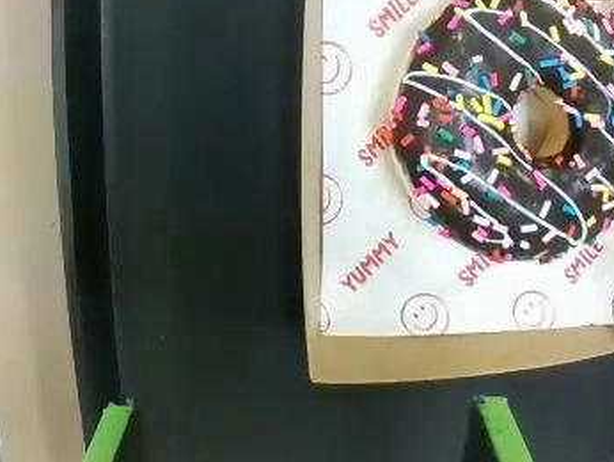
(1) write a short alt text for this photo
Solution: a chocolate-frosted donut with colorful sprinkles sits on printed paper over a dark surface.
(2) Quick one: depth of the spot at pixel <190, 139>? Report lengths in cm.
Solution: 22.0 cm
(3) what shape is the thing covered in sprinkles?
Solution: a round ring
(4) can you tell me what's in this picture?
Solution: it shows a donut with dark icing, white drizzle and bright sprinkles on white paper printed with red words and smiley faces, with two green gripper tips at the bottom edge.
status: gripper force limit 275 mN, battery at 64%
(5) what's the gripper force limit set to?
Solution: the gripper force limit is 275 mN.
